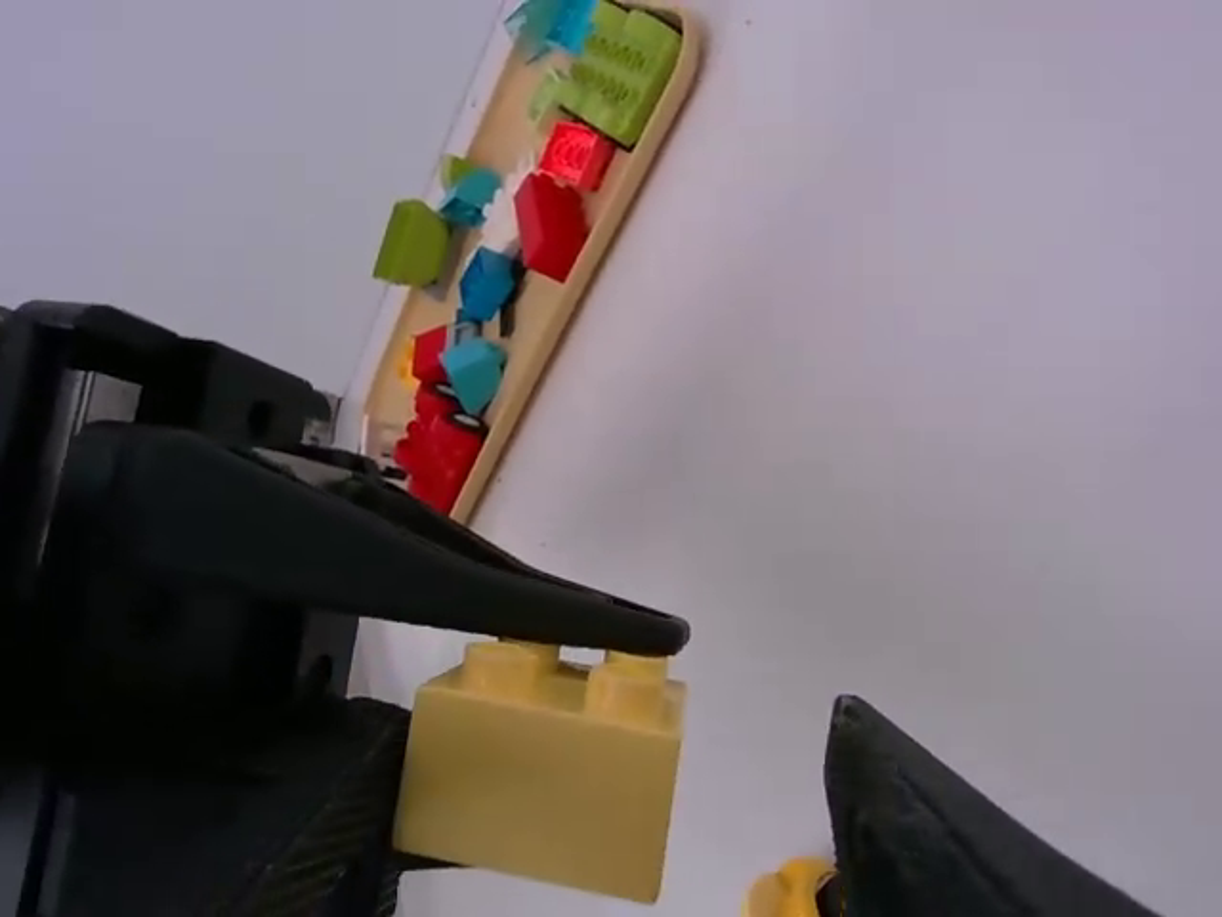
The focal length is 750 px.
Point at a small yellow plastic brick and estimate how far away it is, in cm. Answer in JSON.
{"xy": [541, 765], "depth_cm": 8.9}
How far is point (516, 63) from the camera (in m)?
0.557
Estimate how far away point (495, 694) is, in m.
0.092
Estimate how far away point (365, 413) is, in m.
0.659
